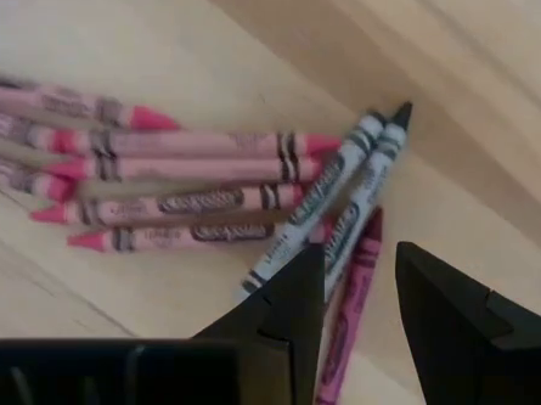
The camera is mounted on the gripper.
Q: With a dark bar growing down from the image's top, would the magenta crayon at (9, 94) stay uncovered longer than the pinkish-red crayon at (265, 197)?
A: No.
Q: One person says the pinkish-red crayon at (265, 197) is left of the magenta crayon at (9, 94) in the camera view; another says right. Which word did the mistaken person use: left or right?
A: Left.
Q: If I add a logo on one half, which half keeps it off the magenta crayon at (9, 94), left or right?
A: Right.
Q: For the pinkish-red crayon at (265, 197) to have a smaller x coordinate than the silvery-grey crayon at (358, 145), which way must the x-axis increase across the image: left or right?
A: Right.
